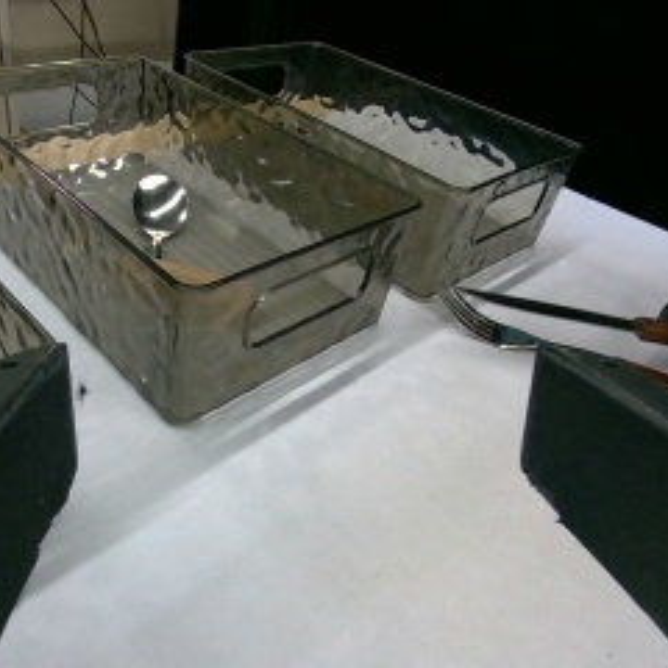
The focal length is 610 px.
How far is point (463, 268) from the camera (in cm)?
38.7
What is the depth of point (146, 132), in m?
0.466
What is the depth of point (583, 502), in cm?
8.7
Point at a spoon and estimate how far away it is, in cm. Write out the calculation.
Location: (160, 196)
Edge pixels: (160, 173), (160, 254)
Span in pixels = 254 - 173 = 81 px
Real span ~ 5.3 cm
Distance from the camera = focal length * real span / span in pixels = 610 * 5.3 / 81 = 39.9 cm
